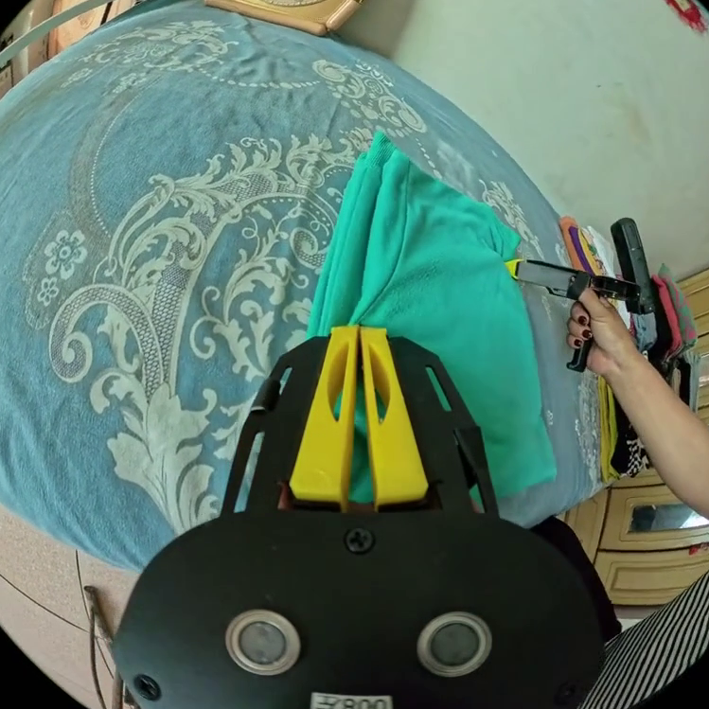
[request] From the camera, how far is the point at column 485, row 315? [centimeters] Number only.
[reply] 32.6
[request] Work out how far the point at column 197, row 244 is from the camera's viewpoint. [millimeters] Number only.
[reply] 196
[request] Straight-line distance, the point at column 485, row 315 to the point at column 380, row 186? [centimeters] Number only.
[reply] 21.3
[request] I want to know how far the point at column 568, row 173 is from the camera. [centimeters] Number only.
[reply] 74.1
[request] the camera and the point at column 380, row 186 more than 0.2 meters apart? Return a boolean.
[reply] true
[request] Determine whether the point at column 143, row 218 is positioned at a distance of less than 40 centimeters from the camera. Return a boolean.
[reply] true
